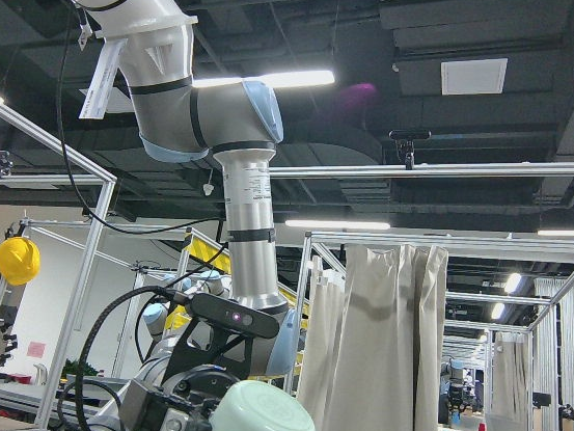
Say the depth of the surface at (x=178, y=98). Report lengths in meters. Around 0.834 m.
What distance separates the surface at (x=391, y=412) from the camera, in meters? Around 1.786 m.
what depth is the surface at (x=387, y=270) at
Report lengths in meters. Around 2.030 m.
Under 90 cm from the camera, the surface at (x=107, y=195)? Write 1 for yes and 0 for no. 0
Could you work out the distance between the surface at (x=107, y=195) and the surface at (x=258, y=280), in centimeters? Around 128.9 cm.
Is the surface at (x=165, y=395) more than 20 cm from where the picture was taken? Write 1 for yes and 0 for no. 1
